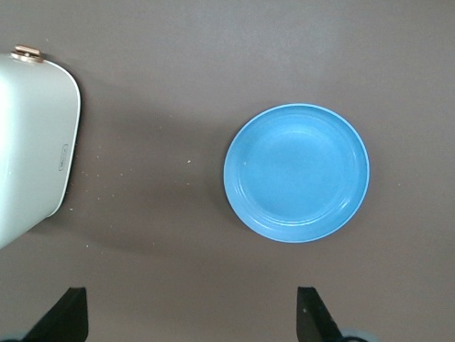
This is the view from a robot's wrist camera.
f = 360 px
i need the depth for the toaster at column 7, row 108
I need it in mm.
353 millimeters.

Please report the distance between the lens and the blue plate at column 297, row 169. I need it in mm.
506 millimeters.

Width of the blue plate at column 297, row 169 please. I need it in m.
0.199 meters.

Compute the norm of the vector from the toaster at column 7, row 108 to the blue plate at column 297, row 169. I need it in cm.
36.4 centimeters.

